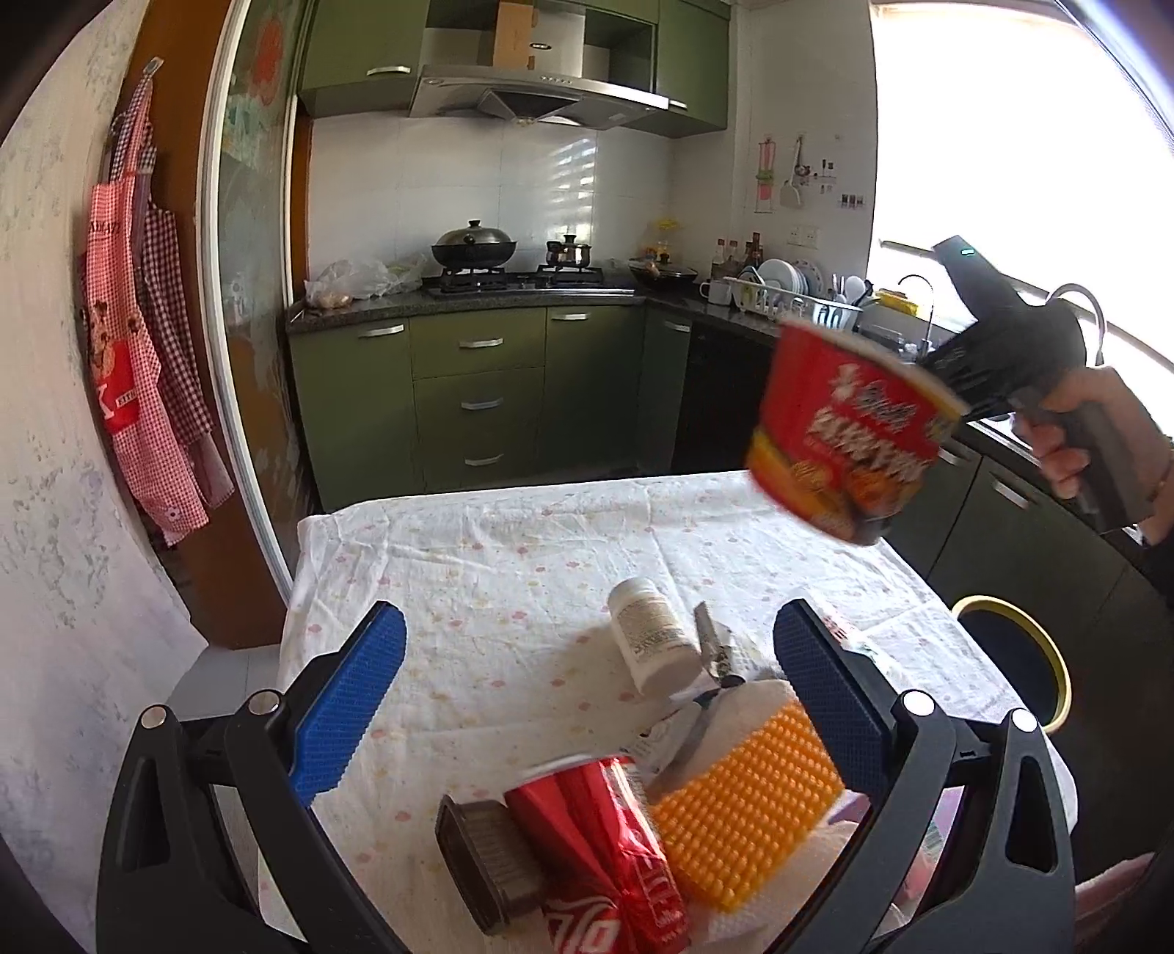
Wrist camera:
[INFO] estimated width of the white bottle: 4.5 cm
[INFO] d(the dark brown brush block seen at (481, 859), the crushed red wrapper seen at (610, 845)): 5.3 cm
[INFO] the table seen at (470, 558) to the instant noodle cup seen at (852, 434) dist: 31.3 cm
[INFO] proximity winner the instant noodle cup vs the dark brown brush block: the dark brown brush block
